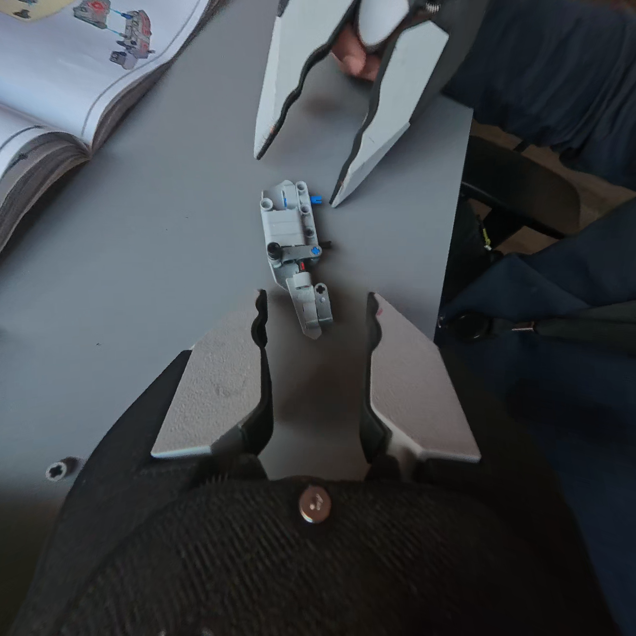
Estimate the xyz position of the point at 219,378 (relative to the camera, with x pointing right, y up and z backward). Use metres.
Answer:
(-0.030, -0.018, -0.081)

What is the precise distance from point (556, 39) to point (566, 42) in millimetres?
11

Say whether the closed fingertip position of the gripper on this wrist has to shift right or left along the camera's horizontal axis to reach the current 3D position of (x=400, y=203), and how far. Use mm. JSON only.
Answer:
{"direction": "right", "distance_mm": 63}

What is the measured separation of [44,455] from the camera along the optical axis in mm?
118

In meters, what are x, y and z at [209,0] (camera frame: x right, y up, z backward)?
(-0.083, 0.243, -0.205)

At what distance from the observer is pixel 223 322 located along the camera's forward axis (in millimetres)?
107

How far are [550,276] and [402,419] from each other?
0.811 feet

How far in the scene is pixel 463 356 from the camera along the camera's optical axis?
242 millimetres

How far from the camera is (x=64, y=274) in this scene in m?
0.139

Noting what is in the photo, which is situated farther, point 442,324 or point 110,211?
point 442,324

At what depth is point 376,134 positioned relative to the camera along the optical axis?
159 millimetres

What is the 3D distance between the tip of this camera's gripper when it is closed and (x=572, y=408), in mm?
178

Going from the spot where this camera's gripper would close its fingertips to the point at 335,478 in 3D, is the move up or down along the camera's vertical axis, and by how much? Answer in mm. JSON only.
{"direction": "down", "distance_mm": 100}

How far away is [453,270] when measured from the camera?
0.343 meters

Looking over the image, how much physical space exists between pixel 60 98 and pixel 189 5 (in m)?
0.133

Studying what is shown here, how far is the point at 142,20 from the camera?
0.632 feet

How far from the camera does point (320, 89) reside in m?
0.216

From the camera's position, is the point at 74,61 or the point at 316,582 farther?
the point at 74,61

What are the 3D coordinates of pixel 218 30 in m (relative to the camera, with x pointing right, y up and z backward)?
(-0.078, 0.224, -0.208)

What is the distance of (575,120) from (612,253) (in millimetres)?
178

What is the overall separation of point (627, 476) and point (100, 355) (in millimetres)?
276

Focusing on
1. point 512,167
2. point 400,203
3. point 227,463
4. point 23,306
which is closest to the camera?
point 227,463

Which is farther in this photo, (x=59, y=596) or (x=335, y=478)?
(x=335, y=478)

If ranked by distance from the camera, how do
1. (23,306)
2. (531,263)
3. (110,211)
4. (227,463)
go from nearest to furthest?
(227,463) < (23,306) < (110,211) < (531,263)

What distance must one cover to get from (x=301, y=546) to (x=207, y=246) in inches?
6.10

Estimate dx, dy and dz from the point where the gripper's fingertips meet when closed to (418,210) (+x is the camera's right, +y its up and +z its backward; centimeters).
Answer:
(7.7, 6.7, -5.2)

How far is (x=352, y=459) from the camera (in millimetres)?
146
